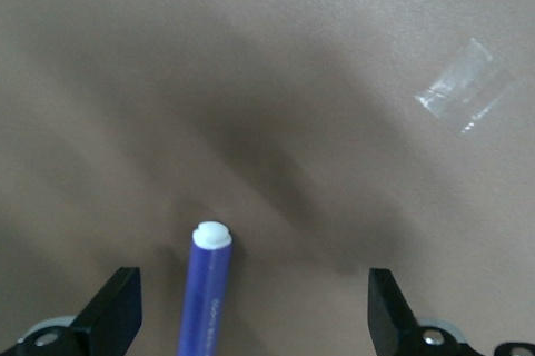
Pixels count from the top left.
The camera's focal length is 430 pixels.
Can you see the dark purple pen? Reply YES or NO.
YES

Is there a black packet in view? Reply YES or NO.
NO

